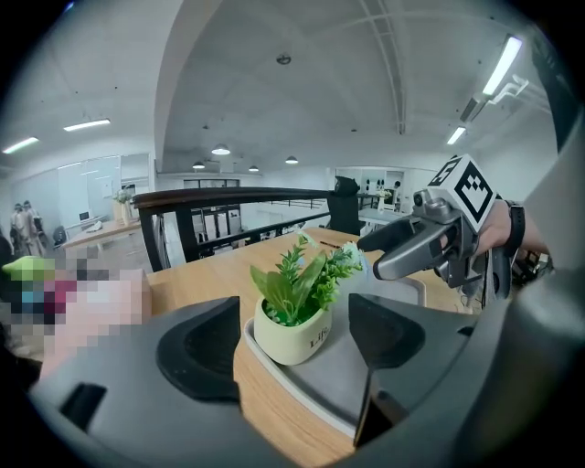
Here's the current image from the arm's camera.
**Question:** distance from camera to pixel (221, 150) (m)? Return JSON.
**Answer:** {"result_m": 3.22}

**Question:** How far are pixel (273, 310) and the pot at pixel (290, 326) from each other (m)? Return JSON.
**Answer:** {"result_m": 0.03}

